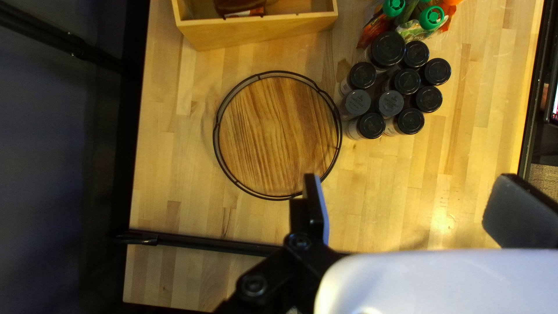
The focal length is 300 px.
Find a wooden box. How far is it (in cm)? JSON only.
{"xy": [295, 17], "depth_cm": 51.6}
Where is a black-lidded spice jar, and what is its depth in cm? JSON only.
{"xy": [367, 126], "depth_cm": 50.0}
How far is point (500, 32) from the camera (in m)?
0.594
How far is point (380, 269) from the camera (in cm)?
7.6
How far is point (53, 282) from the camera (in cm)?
61.7
